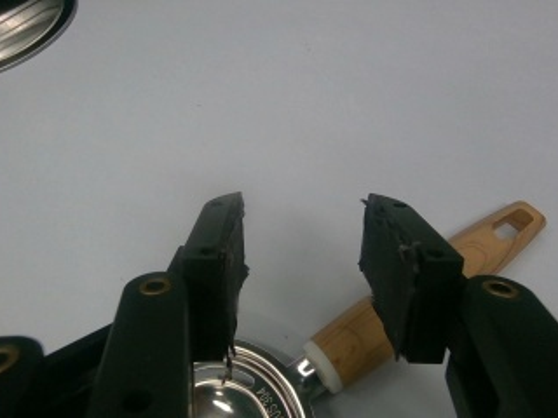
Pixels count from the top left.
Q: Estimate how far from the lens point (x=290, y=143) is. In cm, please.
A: Around 21.2 centimeters.
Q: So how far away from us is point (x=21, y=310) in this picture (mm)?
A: Looks like 167 millimeters.
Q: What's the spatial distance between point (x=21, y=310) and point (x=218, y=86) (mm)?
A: Best guess: 164 millimeters.
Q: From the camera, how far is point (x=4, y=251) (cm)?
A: Roughly 18.3 centimeters.
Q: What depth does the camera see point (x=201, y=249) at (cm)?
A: Its depth is about 7.8 centimeters.
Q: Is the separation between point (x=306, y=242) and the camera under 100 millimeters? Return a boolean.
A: False
